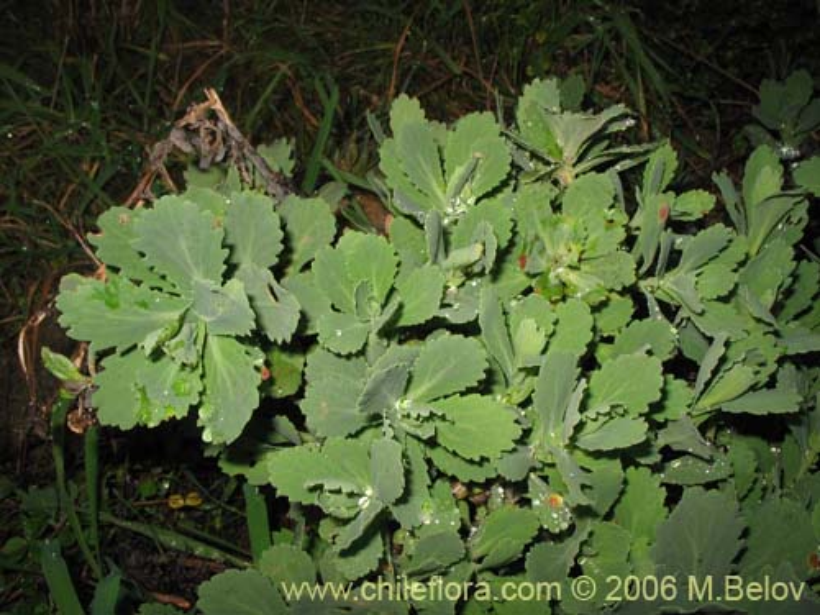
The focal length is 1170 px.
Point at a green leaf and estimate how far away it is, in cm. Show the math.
Position in the image: (113, 310)
Edges: (58, 305), (181, 315)
Span in the image = sqrt((181 - 58)^2 + (315 - 305)^2) = 123 px
Real span ≈ 5.5 cm
Distance = focal length * real span / span in the image = 1170 * 5.5 / 123 = 52.3 cm
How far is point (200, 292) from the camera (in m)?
0.516
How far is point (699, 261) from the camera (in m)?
0.609
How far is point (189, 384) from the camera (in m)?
0.522
